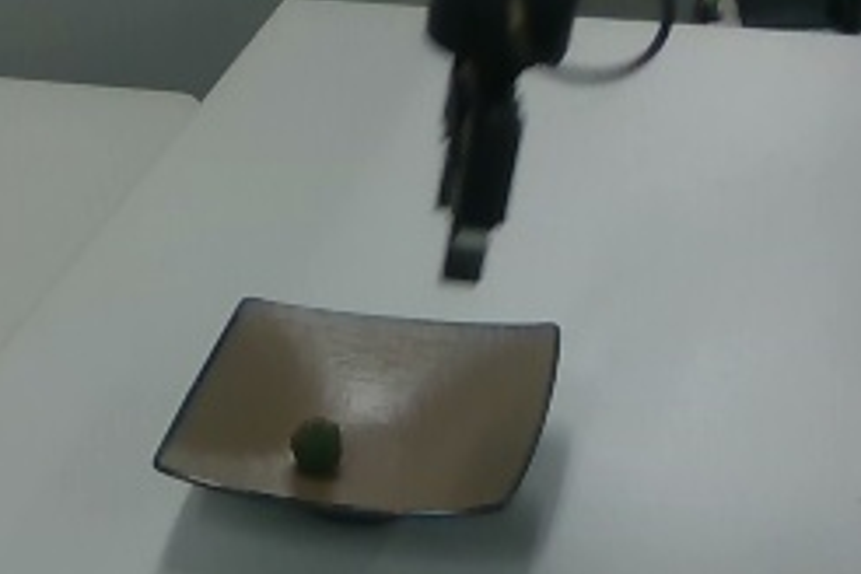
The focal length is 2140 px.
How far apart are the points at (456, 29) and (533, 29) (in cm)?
3.8
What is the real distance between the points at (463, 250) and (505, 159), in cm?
6.2
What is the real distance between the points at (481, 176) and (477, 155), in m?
0.011
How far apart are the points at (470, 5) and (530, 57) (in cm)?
4.1
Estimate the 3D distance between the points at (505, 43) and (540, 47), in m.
0.019
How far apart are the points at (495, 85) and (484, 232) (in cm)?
7.5
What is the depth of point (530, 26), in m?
1.059
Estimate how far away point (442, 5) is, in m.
1.073
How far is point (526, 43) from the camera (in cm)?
106.4
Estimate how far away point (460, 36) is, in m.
1.071
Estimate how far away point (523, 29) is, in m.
1.060
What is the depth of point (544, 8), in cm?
105.6
